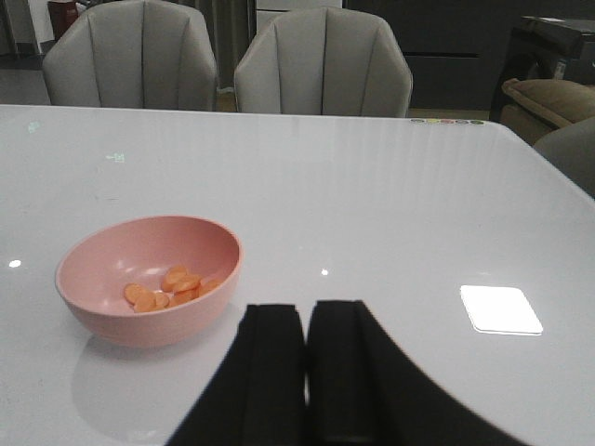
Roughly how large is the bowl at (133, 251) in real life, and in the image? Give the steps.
True span ≈ 12.6 cm
Edges: (56, 281), (237, 281)
Apparent span = 237 − 56 = 181 px
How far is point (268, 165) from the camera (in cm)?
66.7
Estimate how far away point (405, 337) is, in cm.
36.3
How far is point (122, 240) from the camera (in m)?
0.397
